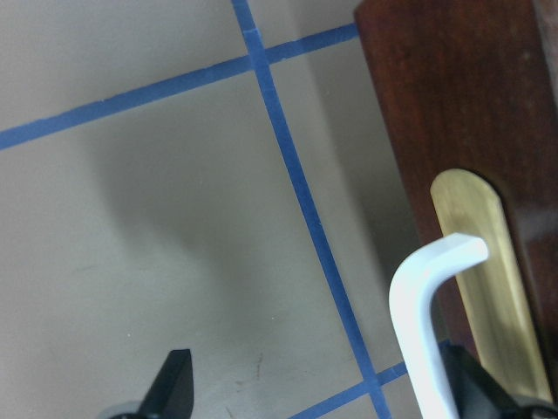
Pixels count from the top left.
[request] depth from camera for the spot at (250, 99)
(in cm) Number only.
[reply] 26.1
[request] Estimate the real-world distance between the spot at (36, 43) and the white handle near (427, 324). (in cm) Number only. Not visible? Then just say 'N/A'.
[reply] 25.3
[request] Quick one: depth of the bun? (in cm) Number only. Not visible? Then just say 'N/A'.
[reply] N/A
